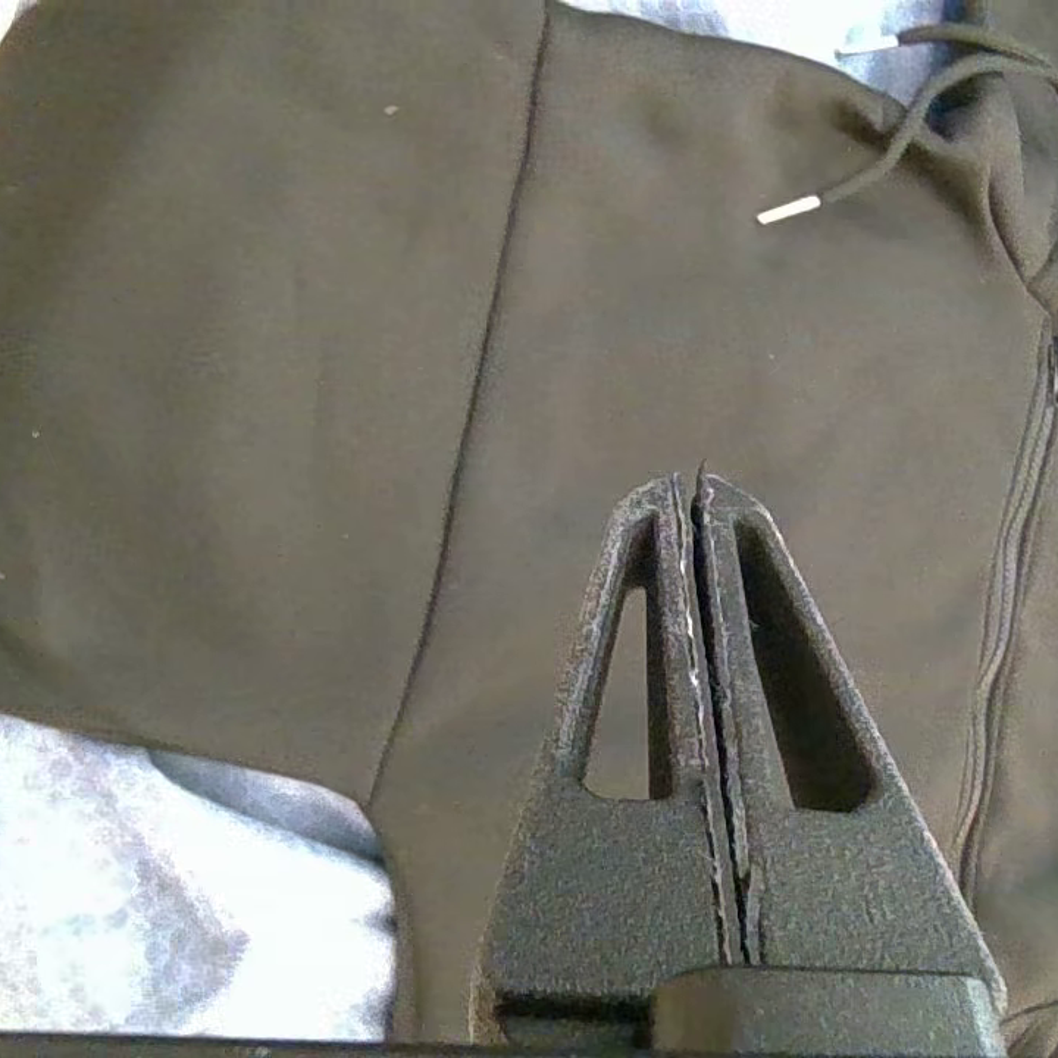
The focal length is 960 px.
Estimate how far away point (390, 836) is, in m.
0.273
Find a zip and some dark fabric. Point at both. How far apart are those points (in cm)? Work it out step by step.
Zip: pixel (1054, 365), depth ≈ 40.1 cm
Dark fabric: pixel (324, 332), depth ≈ 25.0 cm
Gap across the image ≈ 26.4 cm
Depth gap = 40.1 - 25.0 = 15.1 cm
Total distance = sqrt(gap across the image^2 + depth gap^2) = sqrt(26.4^2 + 15.1^2) = 30.4 cm
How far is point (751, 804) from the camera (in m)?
0.081
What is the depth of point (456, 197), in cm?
25.7
